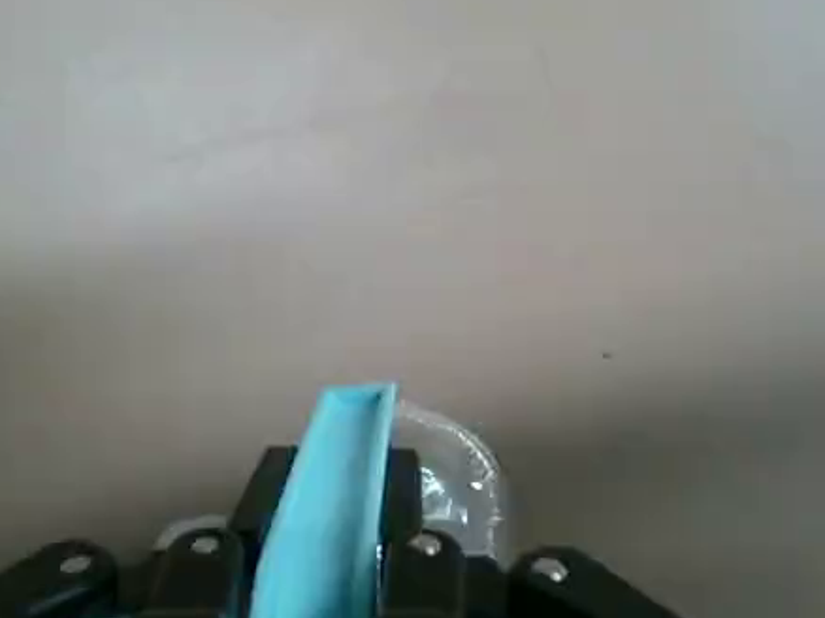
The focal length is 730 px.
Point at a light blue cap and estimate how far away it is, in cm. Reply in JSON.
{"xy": [332, 536], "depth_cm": 11.6}
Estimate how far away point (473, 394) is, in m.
0.449
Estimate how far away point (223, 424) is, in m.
0.459
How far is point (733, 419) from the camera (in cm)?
43.6
